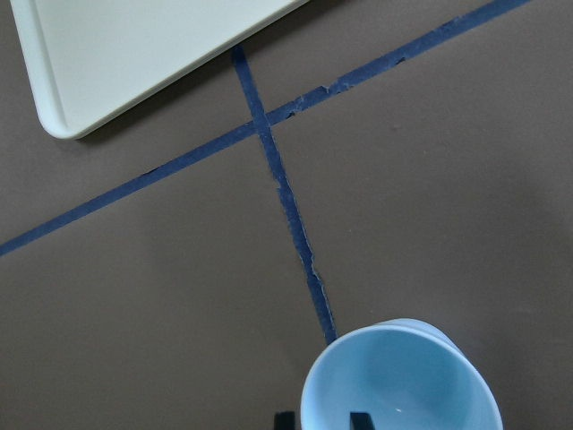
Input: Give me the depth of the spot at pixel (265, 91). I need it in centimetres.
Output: 28.3 centimeters
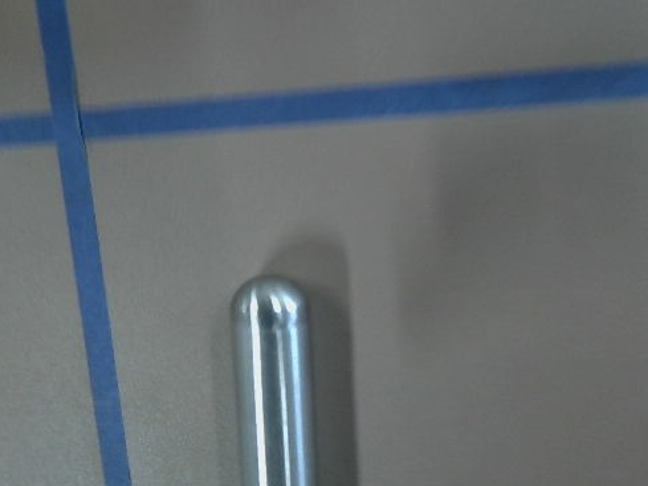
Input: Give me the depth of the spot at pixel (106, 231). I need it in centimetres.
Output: 20.3 centimeters
